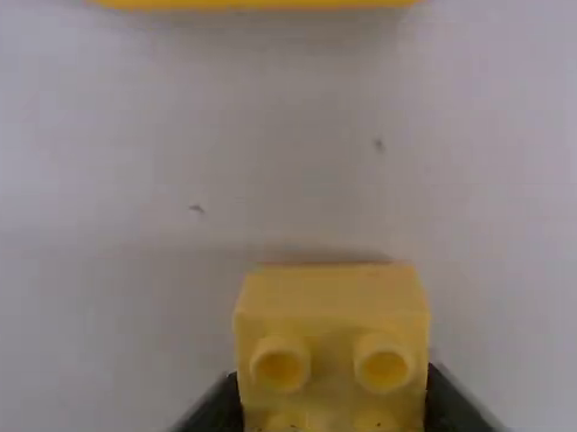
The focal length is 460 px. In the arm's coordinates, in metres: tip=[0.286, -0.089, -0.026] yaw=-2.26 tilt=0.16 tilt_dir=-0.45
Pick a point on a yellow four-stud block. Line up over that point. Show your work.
Yellow four-stud block: at (332, 340)
Going straight down, the gripper lands at: (332, 391)
Error right in the picture ≈ 0.000 m
Error up in the picture ≈ 0.022 m
Picture right, in the arm's axes = (cos(yaw), sin(yaw)) = (cos(-2.26), sin(-2.26)) = (-0.636, -0.772)
Picture up, in the arm's axes = (-sin(yaw), cos(yaw)) = (0.772, -0.636)
Move = error right · picture right + error up · picture up = 0.000 · (-0.636, -0.772) + 0.022 · (0.772, -0.636) = (0.017, -0.014) m
Goal = tip + move = (0.286, -0.089) + (0.017, -0.014) = (0.303, -0.103) m
Length of the move = √(0.017² + (-0.014)²) = 0.022 m
Lined up before moving (within 0.02 m)? 0.022 ≥ 0.02, so no
